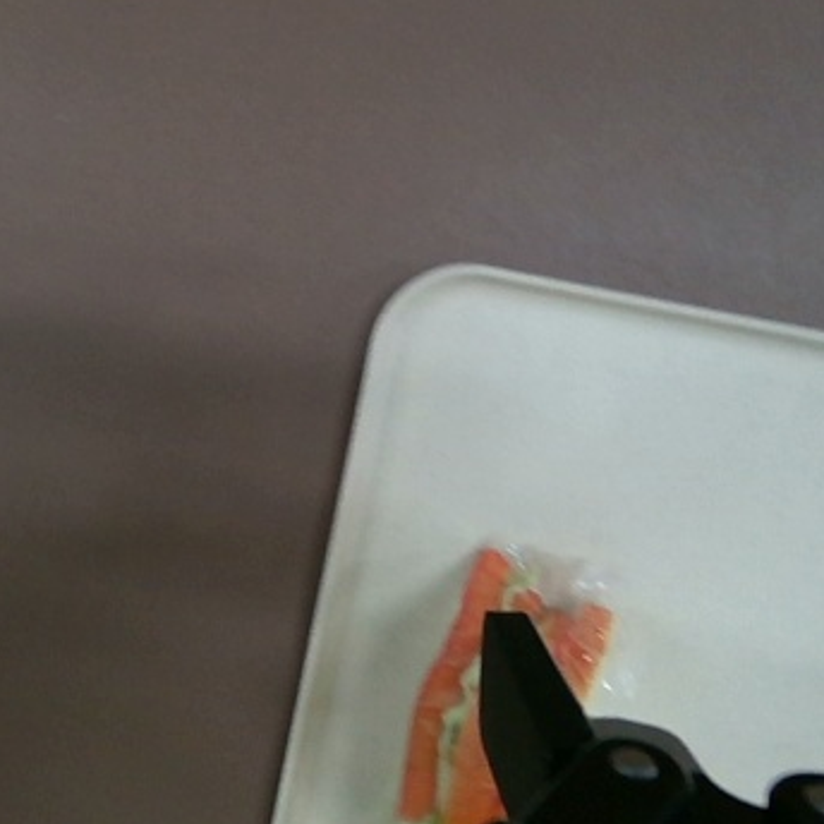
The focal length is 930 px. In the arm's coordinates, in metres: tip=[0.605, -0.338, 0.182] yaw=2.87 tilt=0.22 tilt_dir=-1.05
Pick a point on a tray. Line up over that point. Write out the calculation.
Tray: pixel (755, 482)
Going straight down, the gripper lands at: (327, 463)
Error right in the picture ≈ 0.148 m
Error up in the picture ≈ -0.005 m
Picture right, in the arm's axes = (cos(yaw), sin(yaw)) = (cos(2.87), sin(2.87)) = (-0.963, 0.268)
Picture up, in the arm's axes = (-sin(yaw), cos(yaw)) = (-0.268, -0.963)
Move = error right × picture right + error up × picture up = 0.148 × (-0.963, 0.268) + (-0.005) × (-0.268, -0.963) = (-0.141, 0.044) m
New position = tip + move = (0.605, -0.338) + (-0.141, 0.044) = (0.464, -0.294) m
Length of the move = √((-0.141)² + 0.044²) = 0.148 m
Lined up already (within 0.02 m)? 0.148 ≥ 0.02, so no
